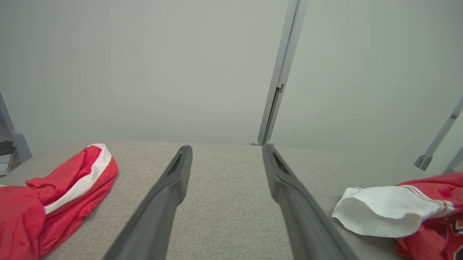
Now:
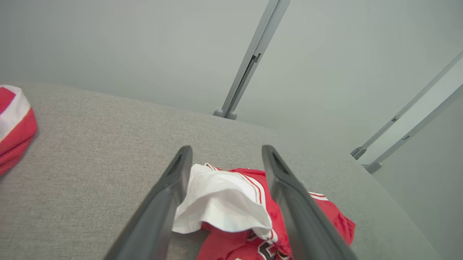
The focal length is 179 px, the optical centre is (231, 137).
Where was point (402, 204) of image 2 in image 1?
out of view
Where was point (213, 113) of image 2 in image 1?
[250, 145]
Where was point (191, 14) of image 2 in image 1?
[218, 68]
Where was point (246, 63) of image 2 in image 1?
[272, 95]
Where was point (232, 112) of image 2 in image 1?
[268, 142]
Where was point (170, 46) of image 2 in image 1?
[205, 96]
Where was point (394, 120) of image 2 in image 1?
[453, 117]
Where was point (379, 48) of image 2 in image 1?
[404, 50]
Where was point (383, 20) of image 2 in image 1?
[397, 24]
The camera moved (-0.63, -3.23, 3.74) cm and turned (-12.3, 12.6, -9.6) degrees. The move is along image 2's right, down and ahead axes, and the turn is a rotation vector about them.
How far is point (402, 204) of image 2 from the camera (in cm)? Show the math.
In image 1: out of view, so can't triangulate
Depth by eye ≈ 95.3 cm
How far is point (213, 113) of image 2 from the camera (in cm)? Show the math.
In image 1: (250, 145)
Lens distortion: small
Corrected for the turn = (250, 145) rotated by (12.3, -12.6, 9.6) degrees = (212, 106)
Parallax in y = 106 - 113 = -7 px, too small to triangulate
Depth by eye ≈ 78.4 cm
